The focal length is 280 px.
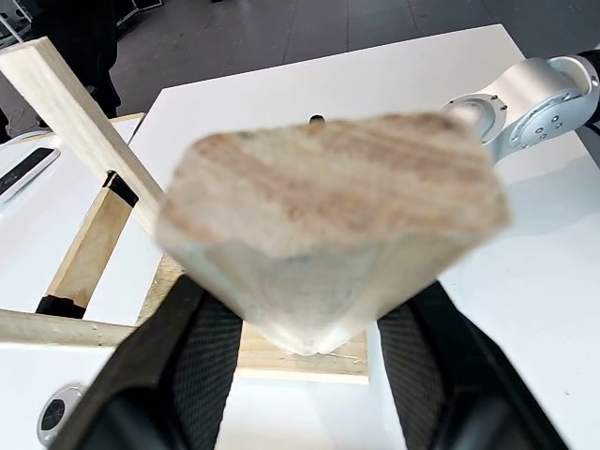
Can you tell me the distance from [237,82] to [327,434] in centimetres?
57.1

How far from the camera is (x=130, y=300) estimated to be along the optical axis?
31.3 centimetres

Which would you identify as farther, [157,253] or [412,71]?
[412,71]

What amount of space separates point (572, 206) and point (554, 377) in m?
0.176

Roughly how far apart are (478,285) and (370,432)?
15.8cm

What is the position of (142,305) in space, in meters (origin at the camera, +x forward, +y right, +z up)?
(0.307, -0.177, -0.064)

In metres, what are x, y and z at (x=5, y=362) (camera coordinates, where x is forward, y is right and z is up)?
(0.298, -0.323, -0.125)

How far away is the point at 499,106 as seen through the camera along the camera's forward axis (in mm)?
217

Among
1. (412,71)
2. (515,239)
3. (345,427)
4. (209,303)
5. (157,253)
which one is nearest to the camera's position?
(209,303)

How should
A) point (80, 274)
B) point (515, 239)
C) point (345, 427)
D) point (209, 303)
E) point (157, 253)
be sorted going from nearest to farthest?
point (209, 303), point (80, 274), point (345, 427), point (515, 239), point (157, 253)

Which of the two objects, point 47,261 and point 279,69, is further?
point 279,69

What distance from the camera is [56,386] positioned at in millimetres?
273

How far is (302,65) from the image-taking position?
1.731ft

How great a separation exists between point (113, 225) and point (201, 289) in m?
0.168

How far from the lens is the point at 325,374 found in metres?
0.226

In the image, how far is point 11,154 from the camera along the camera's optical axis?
54.0 centimetres

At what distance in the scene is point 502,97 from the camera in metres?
0.220

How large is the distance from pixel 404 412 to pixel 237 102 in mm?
540

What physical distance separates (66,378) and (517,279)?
43.8 centimetres

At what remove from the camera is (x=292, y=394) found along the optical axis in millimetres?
237

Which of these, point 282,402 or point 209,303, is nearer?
point 209,303

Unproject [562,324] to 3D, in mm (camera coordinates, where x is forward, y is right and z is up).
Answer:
(233, 212, -65)

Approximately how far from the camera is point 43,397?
0.269m
